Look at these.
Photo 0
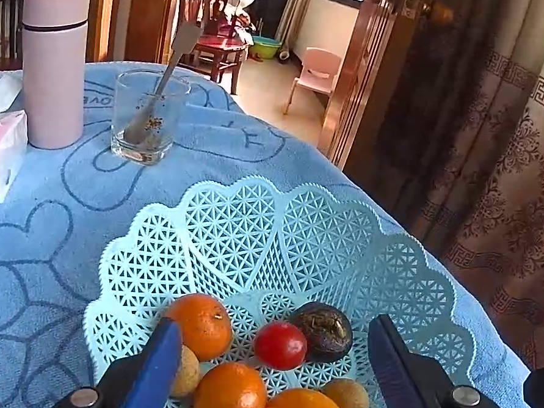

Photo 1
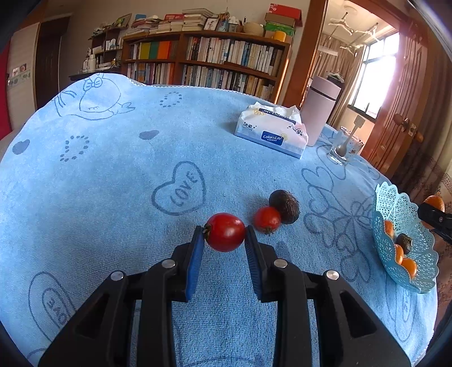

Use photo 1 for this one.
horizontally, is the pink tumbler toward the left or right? Right
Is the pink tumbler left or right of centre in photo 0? Left
